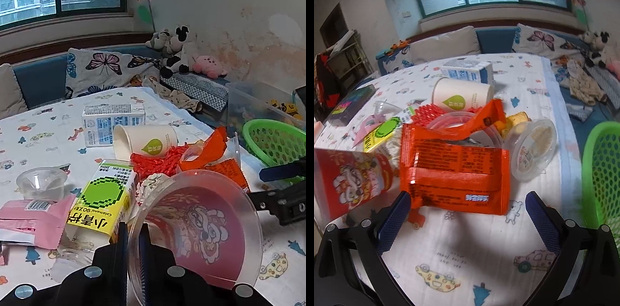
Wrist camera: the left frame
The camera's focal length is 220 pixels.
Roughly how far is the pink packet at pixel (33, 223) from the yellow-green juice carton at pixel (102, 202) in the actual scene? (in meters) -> 0.075m.
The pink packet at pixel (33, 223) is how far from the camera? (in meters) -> 0.186m.
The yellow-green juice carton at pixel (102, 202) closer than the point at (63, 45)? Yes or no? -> Yes.
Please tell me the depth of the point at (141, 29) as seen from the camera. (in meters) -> 1.882m.
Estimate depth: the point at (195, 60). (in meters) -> 1.299m.
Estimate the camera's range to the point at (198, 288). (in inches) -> 2.6in.
